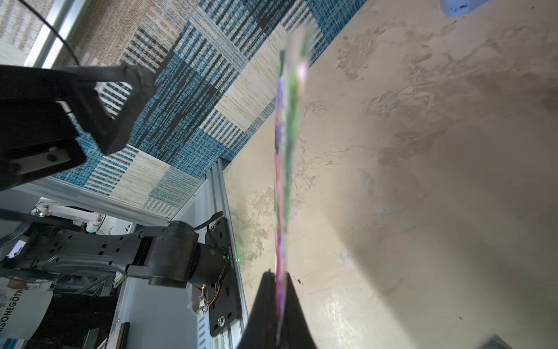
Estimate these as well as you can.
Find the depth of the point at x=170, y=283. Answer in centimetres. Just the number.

28

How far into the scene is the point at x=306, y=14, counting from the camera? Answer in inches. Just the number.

19

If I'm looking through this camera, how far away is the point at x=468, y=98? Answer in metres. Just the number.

0.22

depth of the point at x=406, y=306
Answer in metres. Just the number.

0.19

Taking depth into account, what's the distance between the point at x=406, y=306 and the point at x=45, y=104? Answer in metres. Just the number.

0.34

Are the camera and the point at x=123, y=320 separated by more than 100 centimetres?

No

